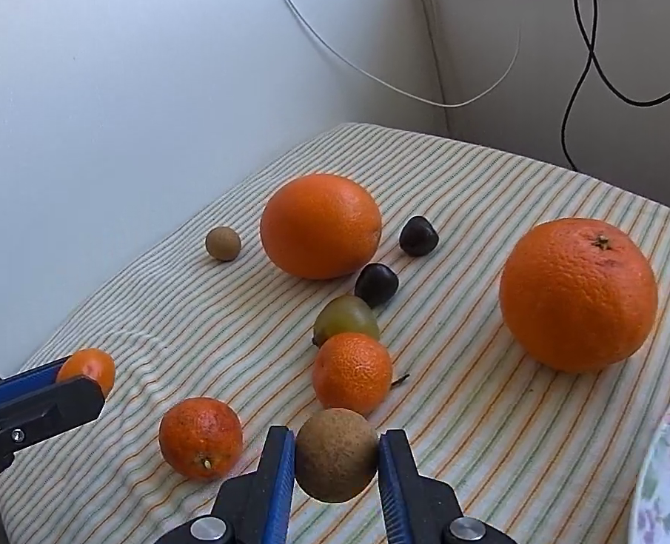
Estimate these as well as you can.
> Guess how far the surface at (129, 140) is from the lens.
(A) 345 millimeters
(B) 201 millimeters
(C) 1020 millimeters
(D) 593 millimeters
A
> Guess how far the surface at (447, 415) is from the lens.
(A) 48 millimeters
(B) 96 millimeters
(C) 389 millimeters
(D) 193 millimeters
D
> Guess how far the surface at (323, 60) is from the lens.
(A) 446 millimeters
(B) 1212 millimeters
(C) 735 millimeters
A
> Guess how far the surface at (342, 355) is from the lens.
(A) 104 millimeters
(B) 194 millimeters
B
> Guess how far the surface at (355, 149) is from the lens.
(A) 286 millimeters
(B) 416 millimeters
B
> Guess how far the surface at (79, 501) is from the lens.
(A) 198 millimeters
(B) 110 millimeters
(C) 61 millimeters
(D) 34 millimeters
A
